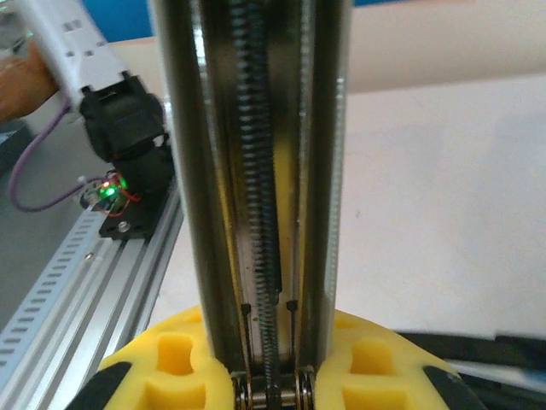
Of the surface at [460, 12] and the stapler near [256, 172], the shallower in depth is the stapler near [256, 172].
Depth comparison of the surface at [191, 126] and the surface at [447, 213]: the farther is the surface at [447, 213].
In this photo, of the surface at [370, 191] and the surface at [223, 383], the one closer to the camera is the surface at [223, 383].
The surface at [380, 303] appears at a camera distance of 29.9 cm.
